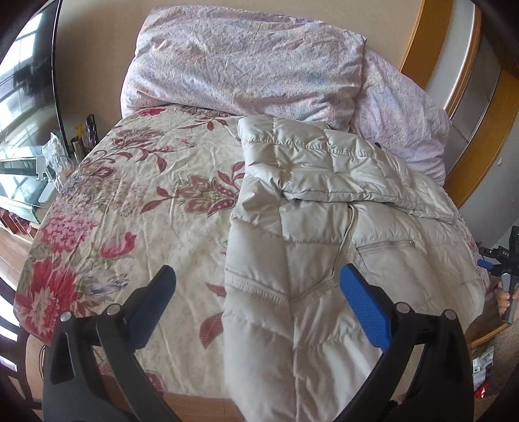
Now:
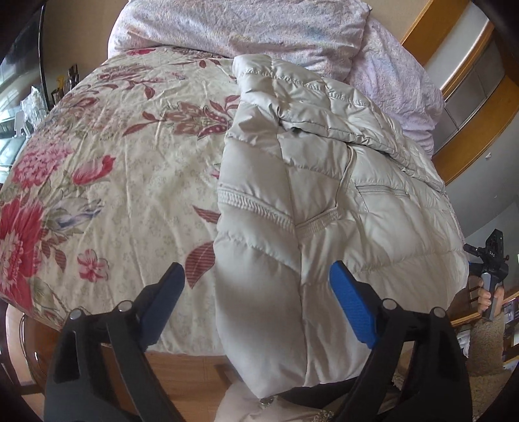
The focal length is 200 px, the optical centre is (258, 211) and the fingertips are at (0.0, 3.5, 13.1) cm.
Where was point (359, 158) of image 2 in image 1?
[361, 217]
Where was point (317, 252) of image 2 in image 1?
[309, 321]
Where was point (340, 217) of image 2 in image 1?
[336, 284]
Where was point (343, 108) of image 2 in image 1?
[345, 164]
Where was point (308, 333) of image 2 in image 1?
[297, 386]
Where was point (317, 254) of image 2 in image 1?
[309, 323]
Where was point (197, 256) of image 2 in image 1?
[209, 324]
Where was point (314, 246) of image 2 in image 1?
[307, 316]
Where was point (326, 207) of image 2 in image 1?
[322, 277]
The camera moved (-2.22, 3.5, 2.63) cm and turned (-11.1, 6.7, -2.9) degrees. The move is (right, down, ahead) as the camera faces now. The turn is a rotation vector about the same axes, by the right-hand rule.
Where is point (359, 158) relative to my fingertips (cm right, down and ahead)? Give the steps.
In image 1: (361, 217)
Lens distortion: too large to triangulate
Depth by eye: about 22.4 cm
Right of the camera: about 12.9 cm
Down from the camera: about -6.8 cm
Offset = (right, down, depth) - fingertips = (12.9, -6.8, 22.4) - (0.0, 3.5, 13.1) = (12.9, -10.3, 9.3) cm
Would closing now pinch that exact spot? no
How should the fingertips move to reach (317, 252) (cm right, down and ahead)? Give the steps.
In image 1: (309, 321)
Lens distortion: too large to triangulate
Depth by eye: about 13.9 cm
Right of the camera: about 4.3 cm
Down from the camera: about 2.9 cm
Offset = (right, down, depth) - fingertips = (4.3, 2.9, 13.9) - (0.0, 3.5, 13.1) = (4.3, -0.6, 0.8) cm
Would closing now pinch that exact spot? maybe
